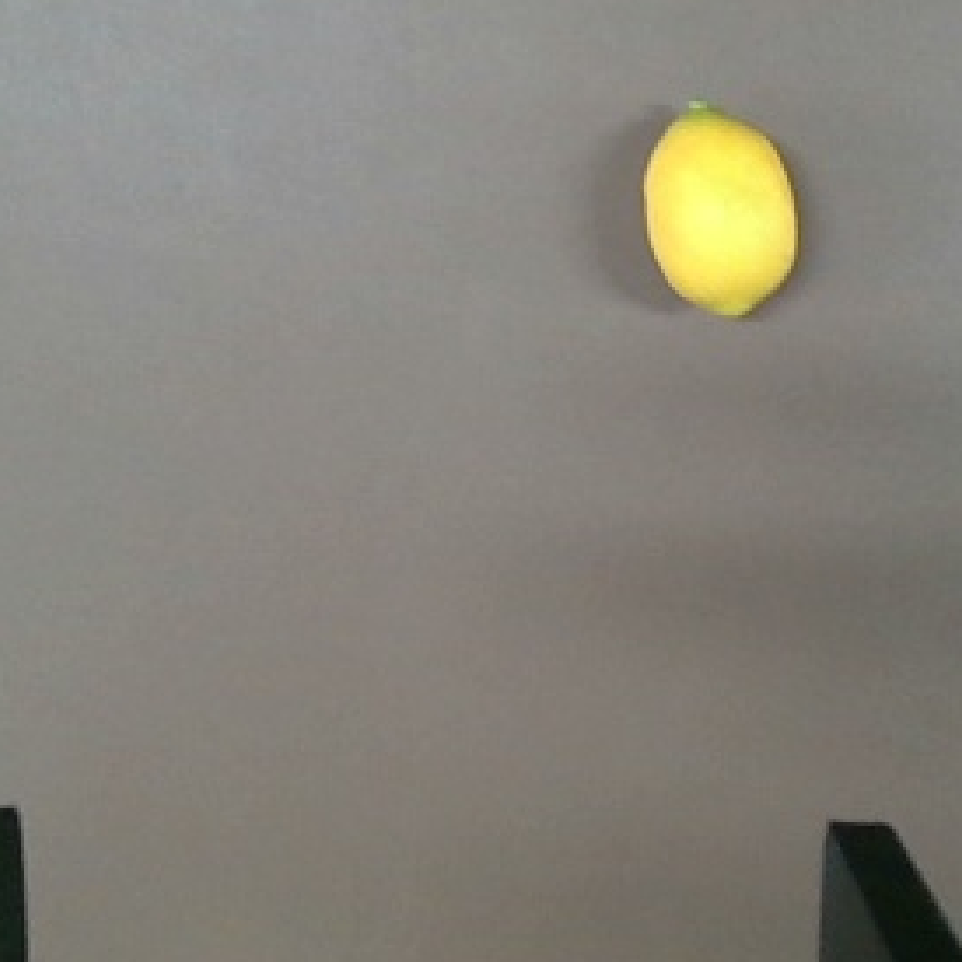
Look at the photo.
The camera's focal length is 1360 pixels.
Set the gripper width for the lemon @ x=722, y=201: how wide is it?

About 62 millimetres.

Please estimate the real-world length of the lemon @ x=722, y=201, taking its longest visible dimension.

About 87 millimetres.

